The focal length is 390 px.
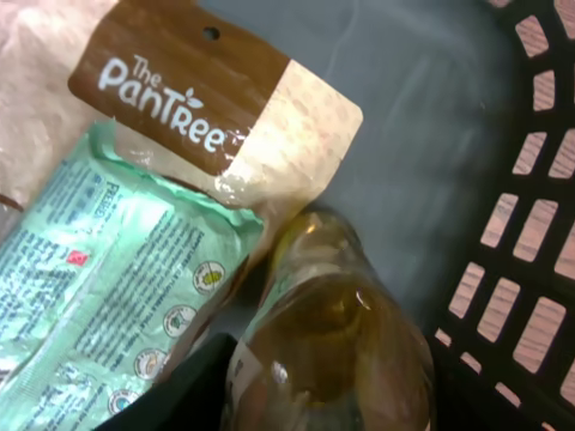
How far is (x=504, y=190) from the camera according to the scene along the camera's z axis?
0.176m

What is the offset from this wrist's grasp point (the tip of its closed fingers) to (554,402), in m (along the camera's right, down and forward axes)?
(0.078, 0.027, 0.022)

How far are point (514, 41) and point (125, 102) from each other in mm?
175

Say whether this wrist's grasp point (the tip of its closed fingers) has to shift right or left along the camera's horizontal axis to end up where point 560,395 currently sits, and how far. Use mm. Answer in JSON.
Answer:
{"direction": "right", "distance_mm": 79}

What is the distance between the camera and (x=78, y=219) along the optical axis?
141 mm

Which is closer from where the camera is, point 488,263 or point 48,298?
point 48,298

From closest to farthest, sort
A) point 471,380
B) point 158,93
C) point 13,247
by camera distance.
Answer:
point 471,380, point 13,247, point 158,93

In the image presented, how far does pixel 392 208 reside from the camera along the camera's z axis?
19.6cm

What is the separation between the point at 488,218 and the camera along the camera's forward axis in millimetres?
181

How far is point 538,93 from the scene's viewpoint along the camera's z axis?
168 millimetres

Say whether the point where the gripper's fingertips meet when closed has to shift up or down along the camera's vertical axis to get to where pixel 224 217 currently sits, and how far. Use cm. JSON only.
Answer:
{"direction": "up", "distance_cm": 3.3}

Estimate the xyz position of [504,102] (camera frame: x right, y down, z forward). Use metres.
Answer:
(0.108, -0.056, 0.183)

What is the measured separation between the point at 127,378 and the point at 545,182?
0.605 feet

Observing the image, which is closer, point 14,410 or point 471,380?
point 471,380

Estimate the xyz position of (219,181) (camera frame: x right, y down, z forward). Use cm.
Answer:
(-2.8, -1.4, 16.8)

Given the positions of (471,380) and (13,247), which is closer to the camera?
(471,380)

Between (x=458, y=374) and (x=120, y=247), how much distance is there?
120mm

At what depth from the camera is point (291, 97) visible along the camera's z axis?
0.177 meters

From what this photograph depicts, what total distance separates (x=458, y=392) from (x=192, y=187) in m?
0.132

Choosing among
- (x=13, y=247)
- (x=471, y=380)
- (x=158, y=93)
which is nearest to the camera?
(x=471, y=380)

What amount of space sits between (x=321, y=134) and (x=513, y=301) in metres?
0.110

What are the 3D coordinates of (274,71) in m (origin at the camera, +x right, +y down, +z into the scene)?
(-0.005, -0.065, 0.176)

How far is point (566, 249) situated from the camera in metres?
0.133

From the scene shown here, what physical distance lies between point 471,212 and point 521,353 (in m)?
0.076

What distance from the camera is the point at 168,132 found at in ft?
0.544

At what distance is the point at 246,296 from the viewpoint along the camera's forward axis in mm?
200

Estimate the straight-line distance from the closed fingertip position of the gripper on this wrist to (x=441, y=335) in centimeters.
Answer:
11.1
